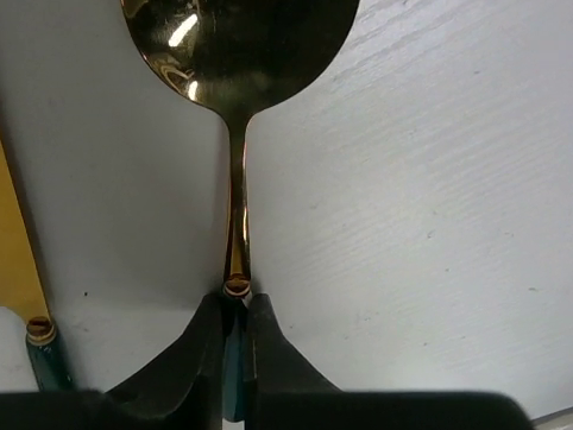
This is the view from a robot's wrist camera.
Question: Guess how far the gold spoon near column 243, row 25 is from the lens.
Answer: 89 mm

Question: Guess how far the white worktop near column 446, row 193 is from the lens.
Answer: 136 mm

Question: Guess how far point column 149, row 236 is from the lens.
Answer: 124 mm

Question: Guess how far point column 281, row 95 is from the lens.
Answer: 101 mm

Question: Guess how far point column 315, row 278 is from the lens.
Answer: 151 mm

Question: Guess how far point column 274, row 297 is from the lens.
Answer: 153 mm

